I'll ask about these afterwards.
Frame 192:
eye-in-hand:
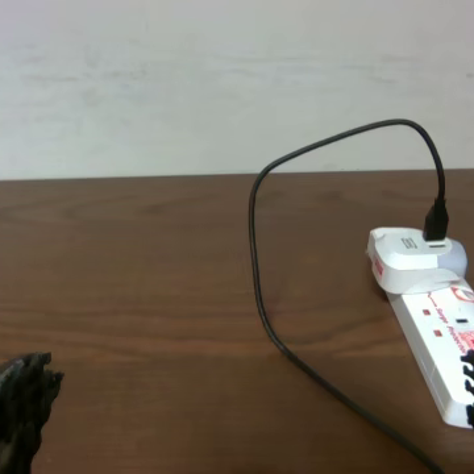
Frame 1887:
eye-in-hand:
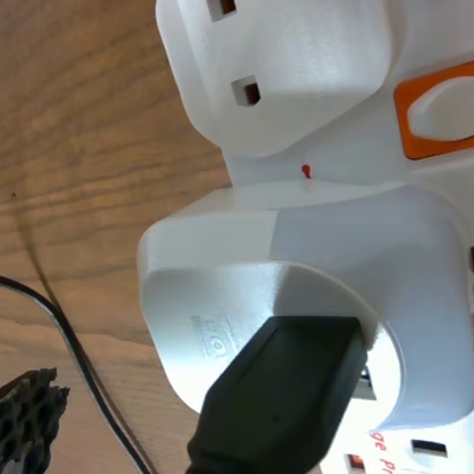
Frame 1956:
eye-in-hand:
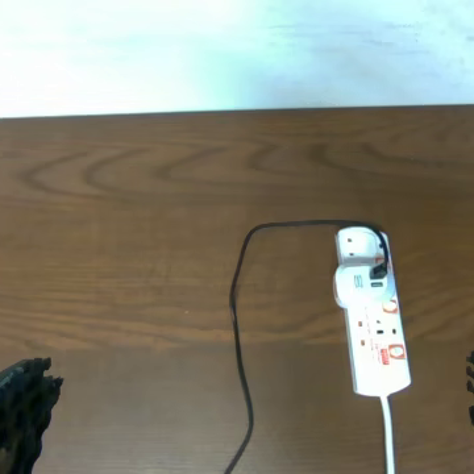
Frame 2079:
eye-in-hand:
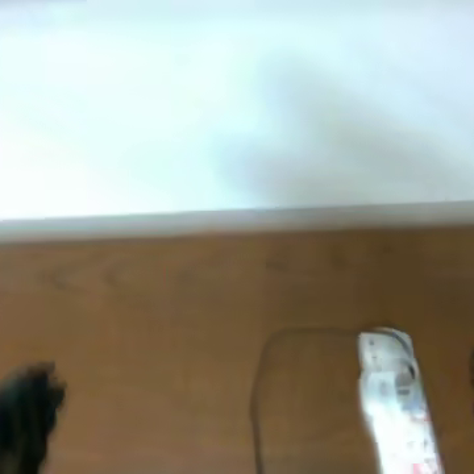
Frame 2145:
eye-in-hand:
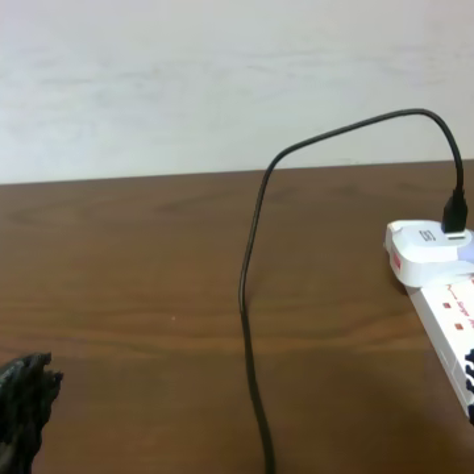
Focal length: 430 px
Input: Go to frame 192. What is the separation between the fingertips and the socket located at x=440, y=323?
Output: 243 mm
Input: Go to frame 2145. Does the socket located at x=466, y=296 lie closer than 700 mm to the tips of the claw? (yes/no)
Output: yes
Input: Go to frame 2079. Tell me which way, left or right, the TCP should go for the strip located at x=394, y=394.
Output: right
